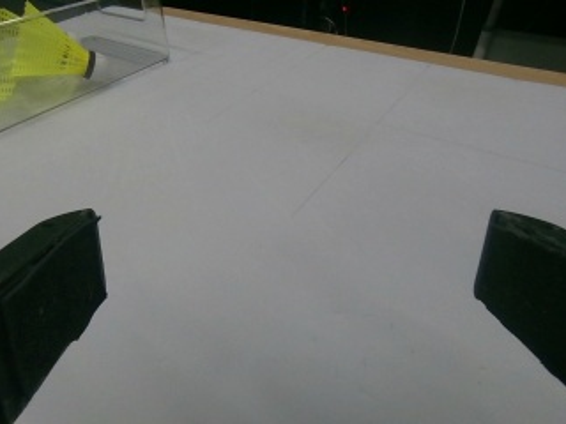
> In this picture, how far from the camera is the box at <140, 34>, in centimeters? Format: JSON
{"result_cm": 36.9}
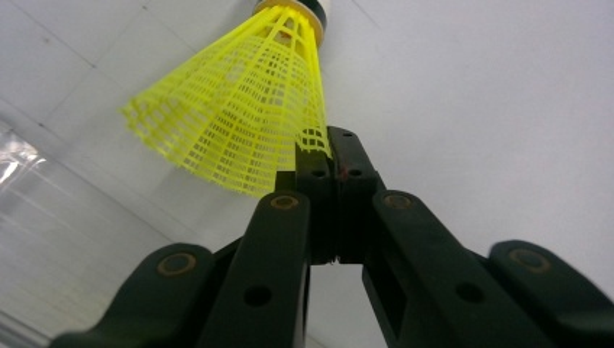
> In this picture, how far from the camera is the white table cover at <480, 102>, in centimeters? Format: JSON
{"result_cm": 15.0}
